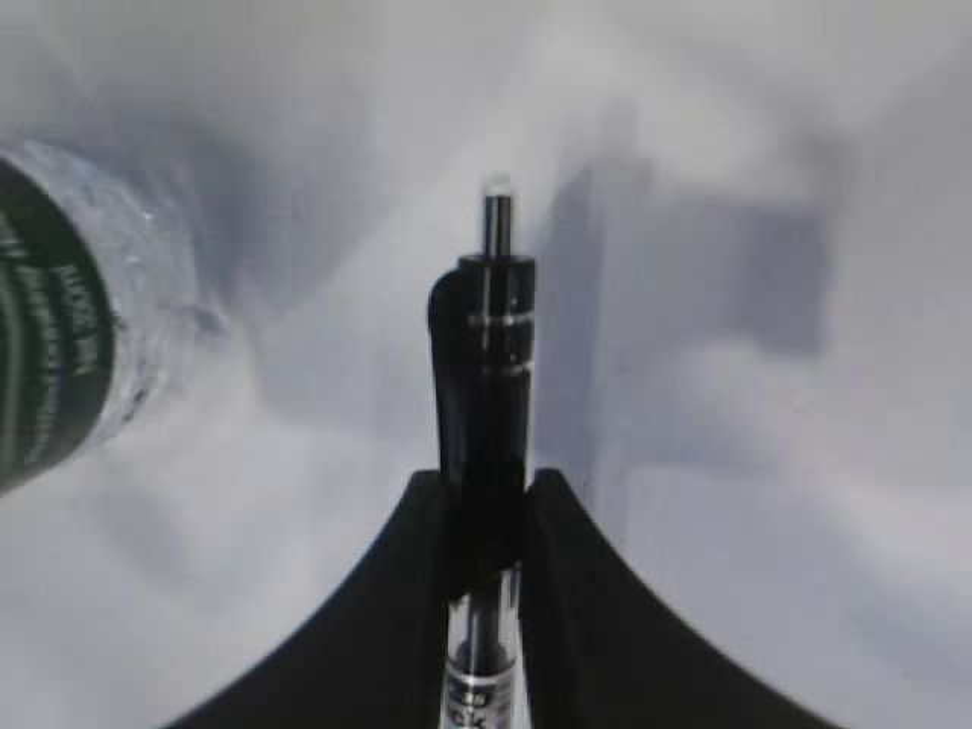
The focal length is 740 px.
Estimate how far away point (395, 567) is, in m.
0.087
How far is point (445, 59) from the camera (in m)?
0.132
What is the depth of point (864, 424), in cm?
13.8
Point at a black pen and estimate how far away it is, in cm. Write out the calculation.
Pixel: (489, 372)
Endpoints: (439, 458), (526, 458)
Size in pixels = 526 - 439 = 87 px
True size ~ 1.3 cm
Distance from the camera = focal length * true size / size in pixels = 740 * 1.3 / 87 = 11.1 cm
